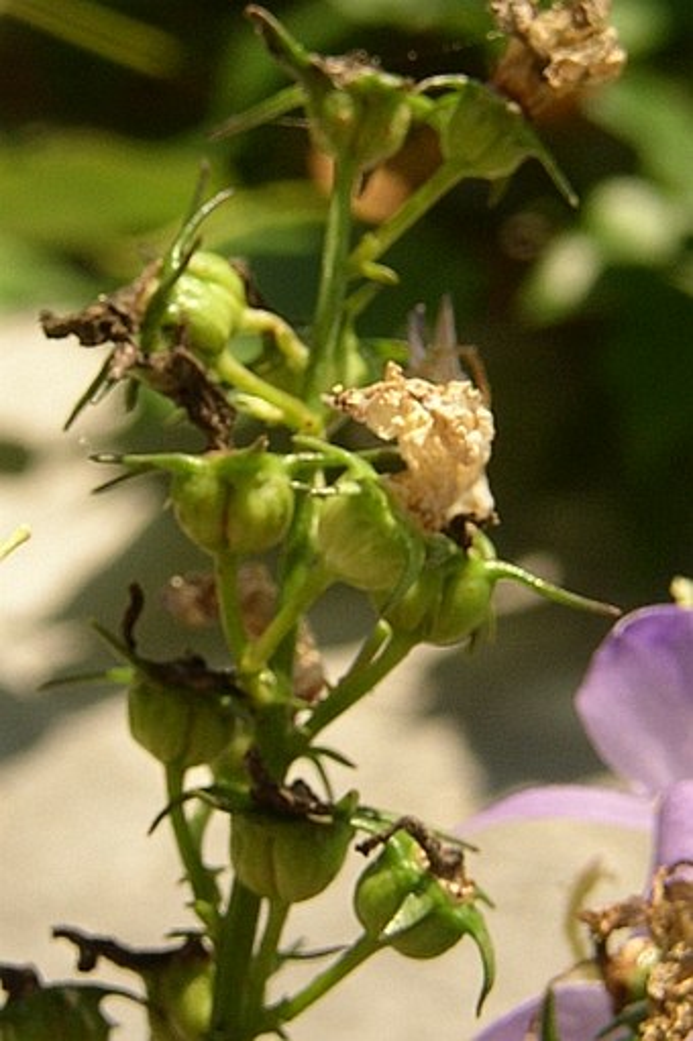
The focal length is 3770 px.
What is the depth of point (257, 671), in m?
0.25
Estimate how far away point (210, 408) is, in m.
0.24
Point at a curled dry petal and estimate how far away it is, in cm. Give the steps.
Pixel: (431, 443)
Endpoints: (386, 367), (484, 520)
Apparent size = √((484 - 386)² + (520 - 367)²) = 182 px
Real size ≈ 1.2 cm
Distance from the camera = focal length × real size / apparent size = 3770 × 1.2 / 182 = 24.9 cm
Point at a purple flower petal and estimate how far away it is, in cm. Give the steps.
Pixel: (567, 807)
Endpoints: (465, 822), (651, 805)
Apparent size = √((651 - 465)² + (822 - 805)²) = 187 px
Real size ≈ 1.4 cm
Distance from the camera = focal length × real size / apparent size = 3770 × 1.4 / 187 = 28.2 cm
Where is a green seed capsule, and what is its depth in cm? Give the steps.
Pixel: (418, 905)
Endpoints: (369, 866), (492, 966)
Apparent size = √((492 - 369)² + (966 - 866)²) = 159 px
Real size ≈ 1.0 cm
Distance from the camera = focal length × real size / apparent size = 3770 × 1.0 / 159 = 23.7 cm
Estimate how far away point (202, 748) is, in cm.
24.9
